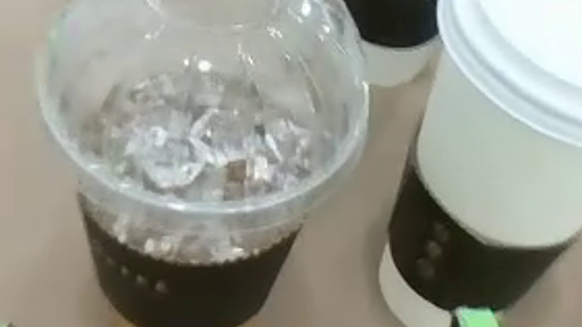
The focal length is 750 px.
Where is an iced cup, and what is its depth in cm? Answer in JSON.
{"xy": [204, 94], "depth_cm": 17.8}
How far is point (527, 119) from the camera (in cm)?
20.3
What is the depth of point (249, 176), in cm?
17.8
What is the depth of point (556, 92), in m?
0.20
